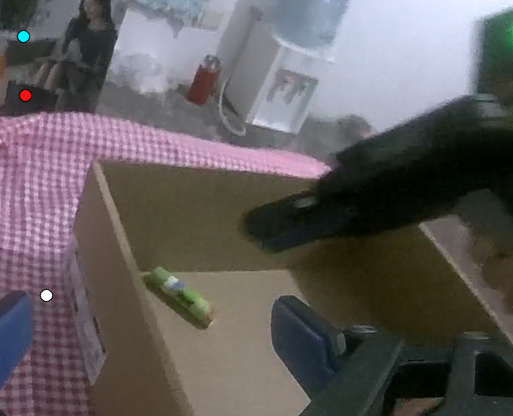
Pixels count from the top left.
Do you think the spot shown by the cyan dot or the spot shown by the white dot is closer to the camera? the spot shown by the white dot
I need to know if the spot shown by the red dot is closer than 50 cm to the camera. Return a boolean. false
